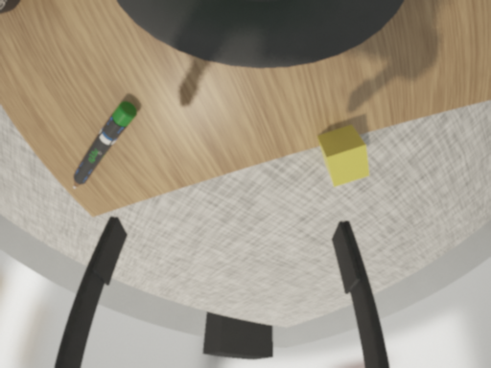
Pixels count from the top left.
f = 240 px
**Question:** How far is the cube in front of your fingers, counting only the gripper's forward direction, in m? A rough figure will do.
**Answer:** 0.05 m

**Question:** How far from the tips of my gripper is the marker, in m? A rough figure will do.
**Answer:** 0.12 m

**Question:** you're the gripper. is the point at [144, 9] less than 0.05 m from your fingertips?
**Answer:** Nope

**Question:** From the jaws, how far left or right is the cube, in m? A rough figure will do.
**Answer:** Right by 0.07 m

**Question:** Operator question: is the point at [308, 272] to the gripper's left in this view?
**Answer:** Nope

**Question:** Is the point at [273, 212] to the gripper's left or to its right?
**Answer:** Right

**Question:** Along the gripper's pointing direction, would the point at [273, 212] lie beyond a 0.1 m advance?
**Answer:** Nope

